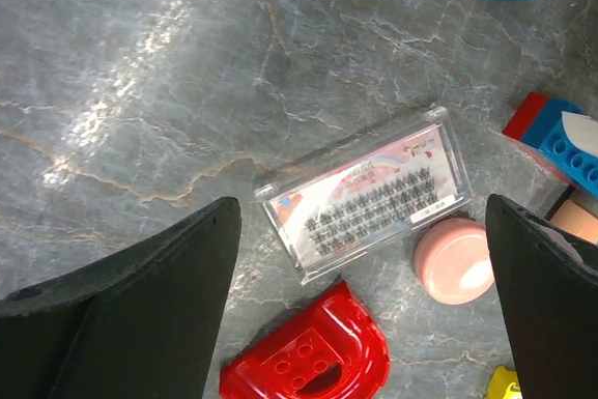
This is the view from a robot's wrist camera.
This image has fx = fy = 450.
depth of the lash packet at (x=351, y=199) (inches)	10.4
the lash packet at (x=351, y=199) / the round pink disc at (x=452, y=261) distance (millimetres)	75
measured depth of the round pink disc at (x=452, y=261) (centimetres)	27.7
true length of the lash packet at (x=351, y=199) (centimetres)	11.8
